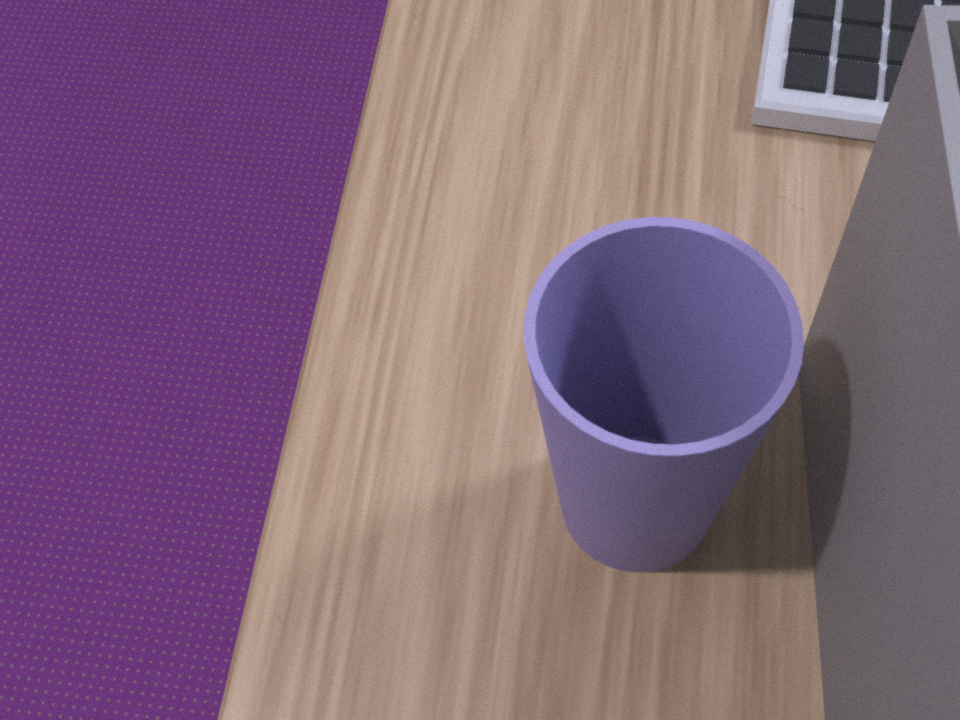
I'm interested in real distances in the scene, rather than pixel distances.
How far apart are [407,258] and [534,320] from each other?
15.4 cm

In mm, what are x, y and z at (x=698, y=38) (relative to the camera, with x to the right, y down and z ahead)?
(90, -133, 521)

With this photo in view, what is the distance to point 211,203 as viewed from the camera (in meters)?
1.439

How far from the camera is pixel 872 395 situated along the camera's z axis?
0.334m

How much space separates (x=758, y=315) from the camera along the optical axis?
0.343 meters

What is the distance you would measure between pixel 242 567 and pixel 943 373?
1.021 m

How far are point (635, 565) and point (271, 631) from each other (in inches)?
4.65

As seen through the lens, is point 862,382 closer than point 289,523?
Yes

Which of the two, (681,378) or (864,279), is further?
(681,378)

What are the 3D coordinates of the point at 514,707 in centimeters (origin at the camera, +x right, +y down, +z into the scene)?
(1.1, 10.7, 38.8)

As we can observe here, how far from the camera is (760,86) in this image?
0.490 metres

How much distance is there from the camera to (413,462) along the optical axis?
16.97 inches

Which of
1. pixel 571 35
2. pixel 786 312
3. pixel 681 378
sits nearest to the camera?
pixel 786 312

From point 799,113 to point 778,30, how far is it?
1.63 inches

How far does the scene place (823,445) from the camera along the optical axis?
396 millimetres

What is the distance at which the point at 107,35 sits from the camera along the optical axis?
157.7 centimetres

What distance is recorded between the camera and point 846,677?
1.165 feet

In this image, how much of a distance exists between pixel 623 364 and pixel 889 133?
10.9 cm

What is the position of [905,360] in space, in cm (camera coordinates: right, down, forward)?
(10.2, 0.0, 30.3)

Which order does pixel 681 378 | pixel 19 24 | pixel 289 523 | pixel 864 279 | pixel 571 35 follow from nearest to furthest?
1. pixel 864 279
2. pixel 681 378
3. pixel 289 523
4. pixel 571 35
5. pixel 19 24

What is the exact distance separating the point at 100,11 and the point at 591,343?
1397 mm

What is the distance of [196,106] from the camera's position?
1513 mm
